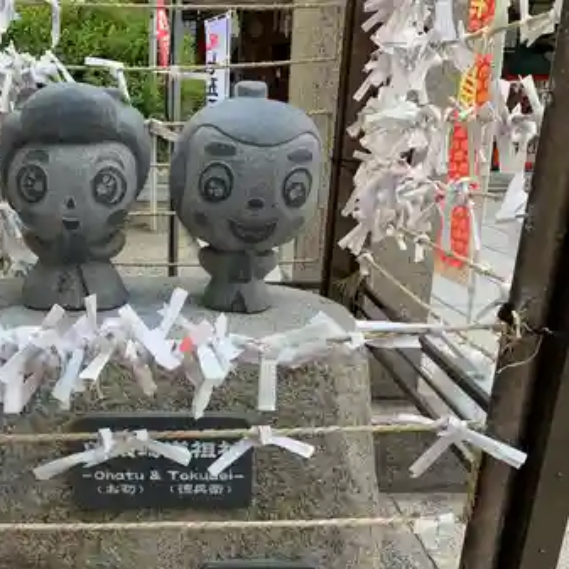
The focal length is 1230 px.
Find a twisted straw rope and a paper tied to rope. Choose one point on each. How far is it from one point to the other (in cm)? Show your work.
Twisted straw rope: pixel (142, 525), depth: about 134.7 cm
Paper tied to rope: pixel (113, 451), depth: about 130.7 cm
Difference across the image: about 9.1 cm
Depth difference = 134.7 - 130.7 = 4.0 cm
Straight-line distance = sqrt(difference across the image^2 + depth difference^2) = sqrt(9.1^2 + 4.0^2) = 9.9 cm
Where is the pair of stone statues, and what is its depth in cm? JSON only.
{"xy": [110, 173], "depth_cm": 155.0}
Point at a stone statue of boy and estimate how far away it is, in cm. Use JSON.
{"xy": [245, 189], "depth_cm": 153.9}
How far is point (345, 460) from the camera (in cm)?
153.9
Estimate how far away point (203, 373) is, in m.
1.239
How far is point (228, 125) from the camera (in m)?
1.542
